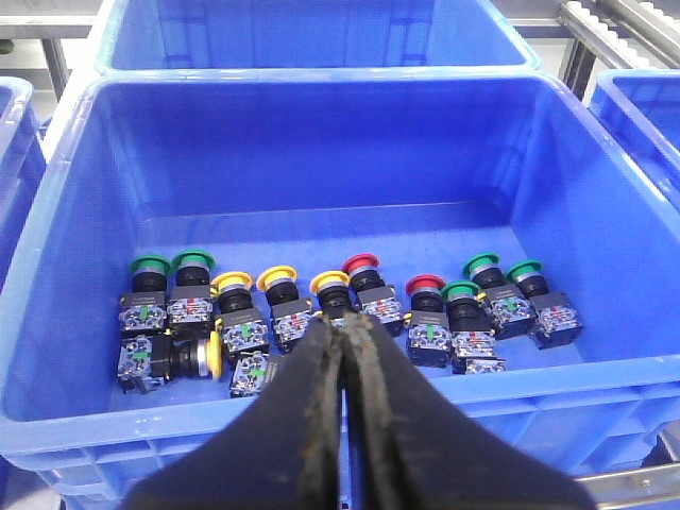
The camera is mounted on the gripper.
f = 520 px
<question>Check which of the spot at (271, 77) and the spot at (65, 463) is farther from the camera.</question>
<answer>spot at (271, 77)</answer>
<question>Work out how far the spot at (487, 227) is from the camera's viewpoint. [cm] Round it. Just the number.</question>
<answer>58</answer>
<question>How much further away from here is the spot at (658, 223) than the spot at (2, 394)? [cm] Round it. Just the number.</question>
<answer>12</answer>
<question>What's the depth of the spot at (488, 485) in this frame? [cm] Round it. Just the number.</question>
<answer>6</answer>
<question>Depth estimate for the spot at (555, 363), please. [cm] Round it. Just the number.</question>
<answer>46</answer>
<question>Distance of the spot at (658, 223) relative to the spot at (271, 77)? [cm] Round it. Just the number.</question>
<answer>33</answer>
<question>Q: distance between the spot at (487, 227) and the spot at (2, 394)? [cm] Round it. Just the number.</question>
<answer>47</answer>
